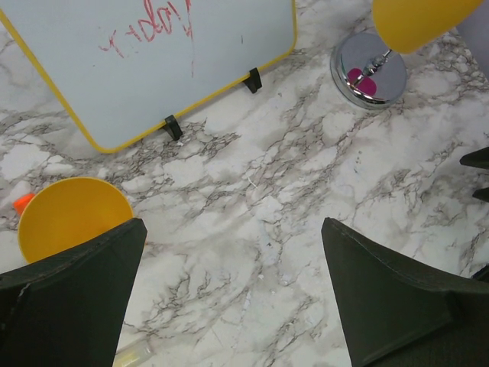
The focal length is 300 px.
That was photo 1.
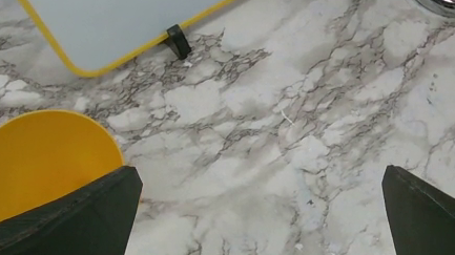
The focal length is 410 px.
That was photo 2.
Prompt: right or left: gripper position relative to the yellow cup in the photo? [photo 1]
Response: Right.

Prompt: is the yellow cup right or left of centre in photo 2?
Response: Left.

